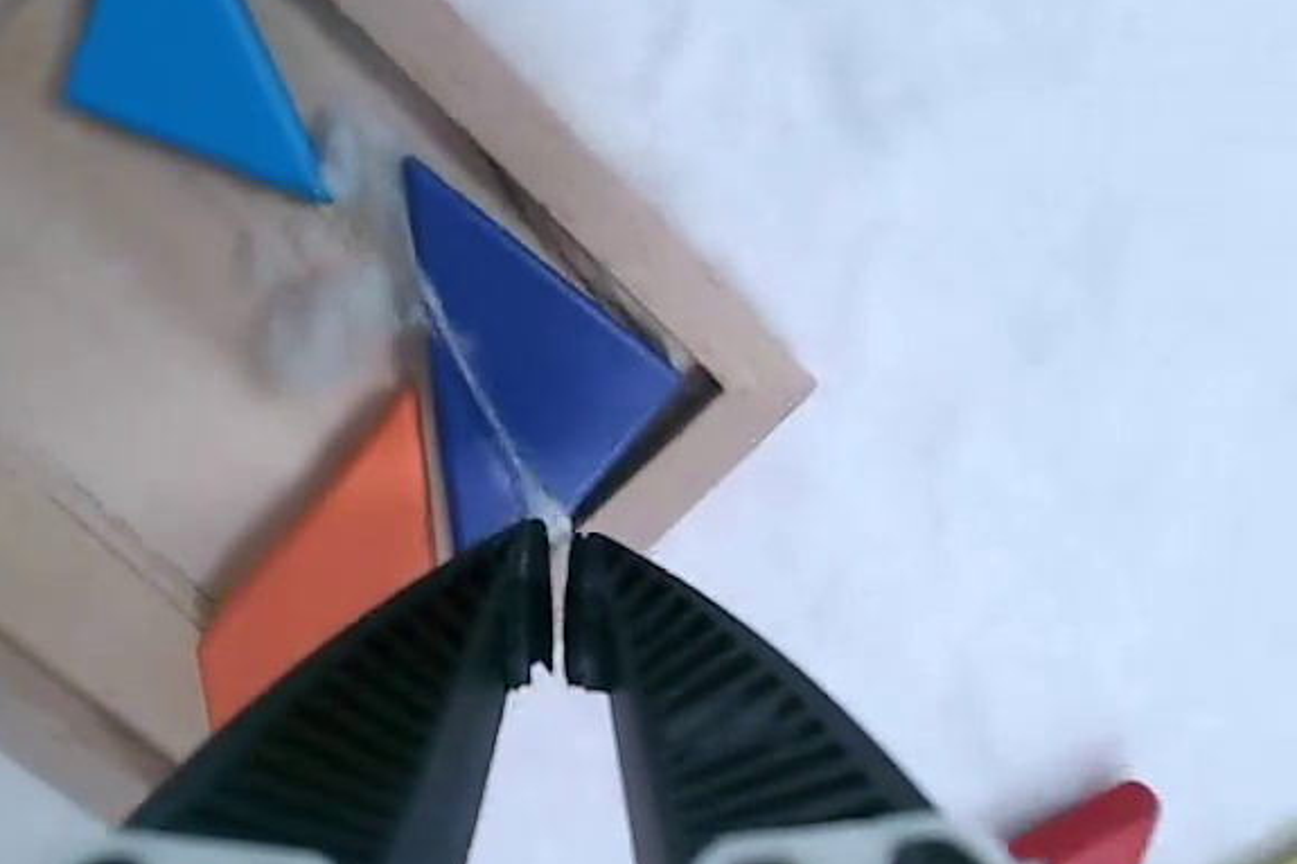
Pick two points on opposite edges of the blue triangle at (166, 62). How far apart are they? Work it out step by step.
Actual span ≈ 2.5 cm
Opposite edges: (76, 106), (253, 21)
Span in pixels = √((253 - 76)² + (106 - 21)²) = 196 px
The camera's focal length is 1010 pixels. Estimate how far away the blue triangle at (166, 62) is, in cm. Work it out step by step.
Depth = focal length · actual span / span in pixels = 1010 · 2.5 / 196 = 12.9 cm
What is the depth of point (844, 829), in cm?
8.0
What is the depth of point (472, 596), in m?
0.115
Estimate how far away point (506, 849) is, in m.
0.166
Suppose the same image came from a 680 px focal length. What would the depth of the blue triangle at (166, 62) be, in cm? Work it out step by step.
Depth = focal length · actual span / span in pixels = 680 · 2.5 / 196 = 8.7 cm
